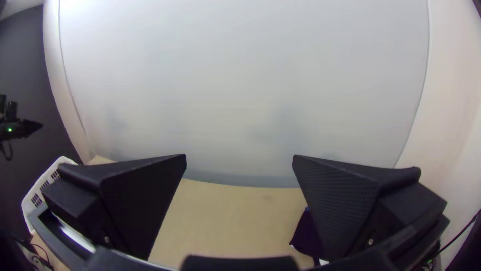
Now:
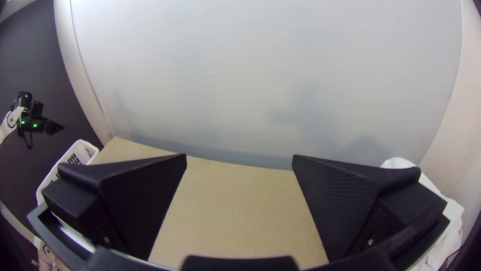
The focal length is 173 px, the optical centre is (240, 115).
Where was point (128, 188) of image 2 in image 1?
on the gripper
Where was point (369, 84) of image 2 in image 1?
[329, 104]
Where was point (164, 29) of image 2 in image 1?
[144, 57]
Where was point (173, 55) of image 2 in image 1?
[151, 81]
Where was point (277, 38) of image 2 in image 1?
[242, 68]
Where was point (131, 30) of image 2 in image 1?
[114, 55]
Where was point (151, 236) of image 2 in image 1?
on the gripper
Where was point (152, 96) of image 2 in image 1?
[132, 118]
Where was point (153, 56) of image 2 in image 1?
[133, 81]
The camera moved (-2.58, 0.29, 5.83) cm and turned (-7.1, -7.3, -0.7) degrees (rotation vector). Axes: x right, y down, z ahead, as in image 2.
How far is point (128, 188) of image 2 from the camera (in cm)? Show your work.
Same point in image 1: it moves with the camera, so can't triangulate
Depth by eye: about 5.1 cm
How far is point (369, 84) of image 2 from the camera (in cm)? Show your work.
Same point in image 1: (329, 104)
Lens distortion: too large to triangulate
Depth by eye: about 38.0 cm
